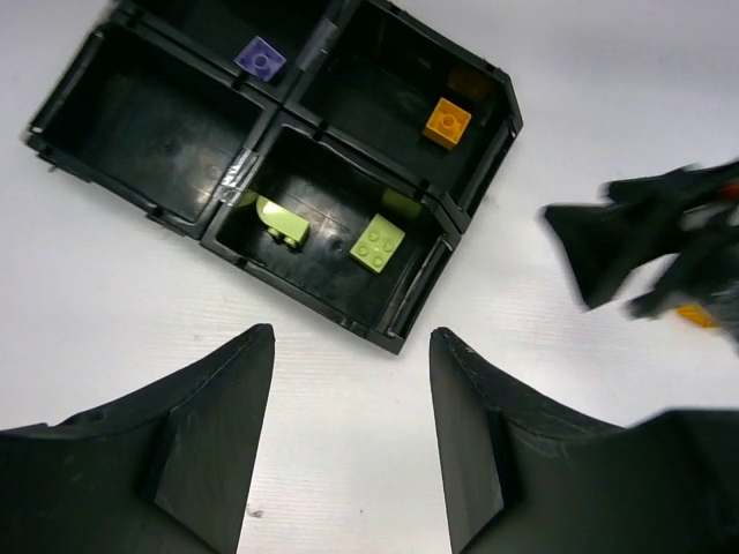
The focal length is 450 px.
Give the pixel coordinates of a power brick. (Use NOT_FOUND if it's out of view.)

NOT_FOUND

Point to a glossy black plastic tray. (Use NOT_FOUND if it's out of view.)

<348, 322>

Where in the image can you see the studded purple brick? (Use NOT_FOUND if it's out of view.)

<262, 55>

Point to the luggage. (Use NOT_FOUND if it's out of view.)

NOT_FOUND

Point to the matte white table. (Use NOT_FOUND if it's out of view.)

<140, 313>

